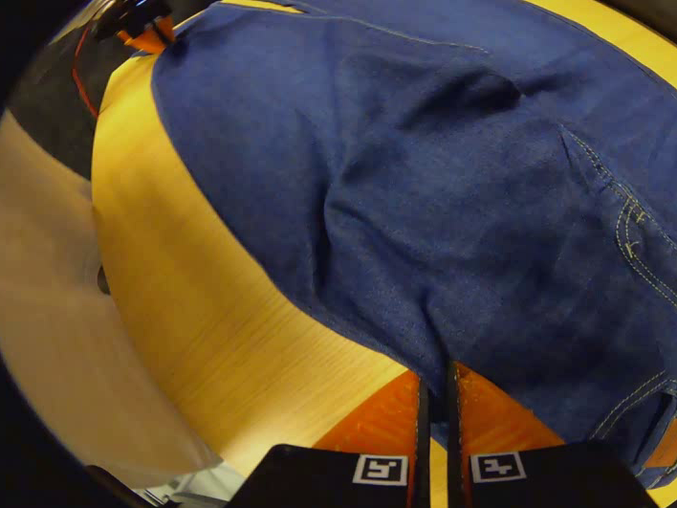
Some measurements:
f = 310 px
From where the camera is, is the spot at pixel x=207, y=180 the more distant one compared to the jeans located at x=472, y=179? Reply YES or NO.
YES

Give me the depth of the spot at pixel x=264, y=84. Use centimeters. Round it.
~22 centimeters

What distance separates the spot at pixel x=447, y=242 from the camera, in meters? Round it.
~0.15 meters

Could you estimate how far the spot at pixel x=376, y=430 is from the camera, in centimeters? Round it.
~9 centimeters

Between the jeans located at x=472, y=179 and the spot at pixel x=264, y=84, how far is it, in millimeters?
~195 millimeters

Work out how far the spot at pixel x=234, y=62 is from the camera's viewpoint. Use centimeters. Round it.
~24 centimeters

